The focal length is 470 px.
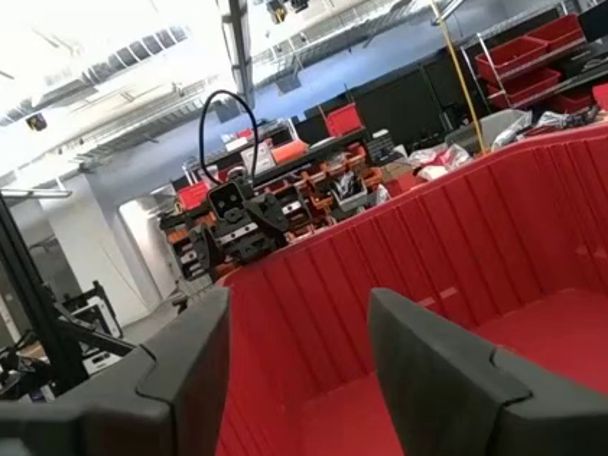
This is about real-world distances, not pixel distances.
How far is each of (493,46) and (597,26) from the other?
0.829m

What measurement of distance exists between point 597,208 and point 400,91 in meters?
4.341

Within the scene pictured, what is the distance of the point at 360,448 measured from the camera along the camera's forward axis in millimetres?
424

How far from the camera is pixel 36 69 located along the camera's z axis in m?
3.391

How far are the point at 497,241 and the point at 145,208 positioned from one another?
4986 mm

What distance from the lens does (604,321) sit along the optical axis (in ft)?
1.560

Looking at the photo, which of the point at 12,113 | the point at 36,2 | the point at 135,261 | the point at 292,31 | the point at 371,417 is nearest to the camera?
the point at 371,417

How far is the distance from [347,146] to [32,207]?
4.050 metres

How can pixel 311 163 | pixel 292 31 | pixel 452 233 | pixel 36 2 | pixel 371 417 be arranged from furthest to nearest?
pixel 292 31
pixel 36 2
pixel 311 163
pixel 452 233
pixel 371 417

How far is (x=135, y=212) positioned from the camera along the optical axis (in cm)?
509.5

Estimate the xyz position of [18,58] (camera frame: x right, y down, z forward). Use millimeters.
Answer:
(-2092, -1246, 3206)

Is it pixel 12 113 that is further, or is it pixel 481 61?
pixel 481 61

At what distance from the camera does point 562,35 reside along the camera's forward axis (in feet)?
14.166

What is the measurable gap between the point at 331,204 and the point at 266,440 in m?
1.950

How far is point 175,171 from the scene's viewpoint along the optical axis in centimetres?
513.1

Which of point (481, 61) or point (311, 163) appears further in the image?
point (481, 61)

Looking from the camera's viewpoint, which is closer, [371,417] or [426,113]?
[371,417]

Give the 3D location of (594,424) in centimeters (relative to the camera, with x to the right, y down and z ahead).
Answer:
(2.8, 1.9, 4.8)

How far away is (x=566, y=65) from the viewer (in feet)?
14.261

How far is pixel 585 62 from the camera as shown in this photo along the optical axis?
4334mm

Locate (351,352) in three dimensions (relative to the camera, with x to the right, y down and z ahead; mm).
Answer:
(53, 143, 549)

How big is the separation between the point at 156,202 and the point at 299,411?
16.104ft

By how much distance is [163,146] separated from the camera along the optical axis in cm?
510.9
